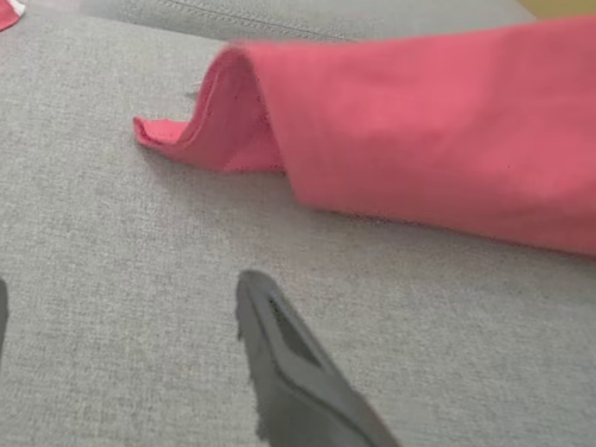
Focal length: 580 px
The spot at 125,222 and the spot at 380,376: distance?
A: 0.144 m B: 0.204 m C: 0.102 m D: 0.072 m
C
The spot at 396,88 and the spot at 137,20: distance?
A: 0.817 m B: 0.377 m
B
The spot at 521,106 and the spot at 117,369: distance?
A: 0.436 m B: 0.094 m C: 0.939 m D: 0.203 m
D
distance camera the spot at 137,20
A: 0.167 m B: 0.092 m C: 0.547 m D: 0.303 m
C
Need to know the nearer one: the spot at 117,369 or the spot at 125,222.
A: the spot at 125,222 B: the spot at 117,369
B
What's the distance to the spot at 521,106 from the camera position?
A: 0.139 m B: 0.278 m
B
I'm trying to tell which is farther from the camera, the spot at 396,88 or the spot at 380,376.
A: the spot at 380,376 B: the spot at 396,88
B
